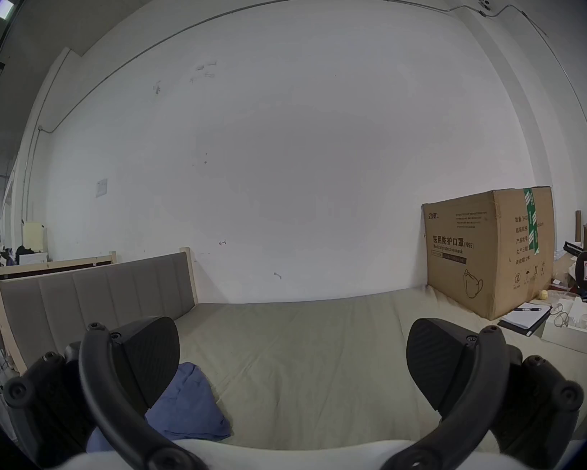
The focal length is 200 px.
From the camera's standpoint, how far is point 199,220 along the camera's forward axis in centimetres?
125.3

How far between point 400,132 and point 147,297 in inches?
67.78

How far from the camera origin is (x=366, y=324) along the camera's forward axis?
77.8 cm

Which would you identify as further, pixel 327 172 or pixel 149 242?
pixel 149 242

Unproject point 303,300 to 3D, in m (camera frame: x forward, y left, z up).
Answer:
(1.192, -0.059, -0.396)

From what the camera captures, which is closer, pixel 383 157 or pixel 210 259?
pixel 383 157

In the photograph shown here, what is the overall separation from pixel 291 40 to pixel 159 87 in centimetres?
123.7

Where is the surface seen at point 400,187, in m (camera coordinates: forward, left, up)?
(1.104, -0.645, 0.278)

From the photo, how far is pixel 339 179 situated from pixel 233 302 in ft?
3.329

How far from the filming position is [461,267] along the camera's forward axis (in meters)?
0.732

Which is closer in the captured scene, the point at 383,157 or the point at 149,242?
the point at 383,157

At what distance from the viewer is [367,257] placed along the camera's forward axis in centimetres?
114.5

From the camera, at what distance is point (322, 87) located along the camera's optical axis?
1.124 meters

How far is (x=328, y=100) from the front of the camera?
1.125 meters

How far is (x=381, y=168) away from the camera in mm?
1111

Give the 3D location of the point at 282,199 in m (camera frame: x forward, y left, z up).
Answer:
(1.187, 0.065, 0.210)

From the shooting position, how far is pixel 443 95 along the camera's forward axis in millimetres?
1009

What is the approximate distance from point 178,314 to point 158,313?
168 millimetres

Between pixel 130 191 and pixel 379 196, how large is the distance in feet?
6.125

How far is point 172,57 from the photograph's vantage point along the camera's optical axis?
1.243 m

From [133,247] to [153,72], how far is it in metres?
1.707
